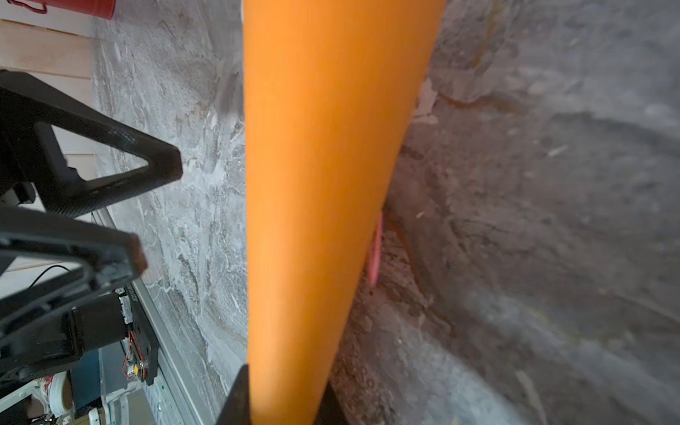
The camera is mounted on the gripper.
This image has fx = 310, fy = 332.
### For this image, is the spot at pixel 100,255 less than 4 cm away from the camera? Write 1 for yes and 0 for no.
0

### What's the distance to the spot at pixel 229,346 from the camera position? Measure in centimetres. No need to be exact. Just the number.
22

### Tell me the distance from the viewpoint to the spot at pixel 555,113. Measure in centimetres. No need to be exact. Just the number.
9

### What's the distance from my viewpoint to the spot at pixel 168,177? Measure in centimetres. No need to be exact. Just the number.
13

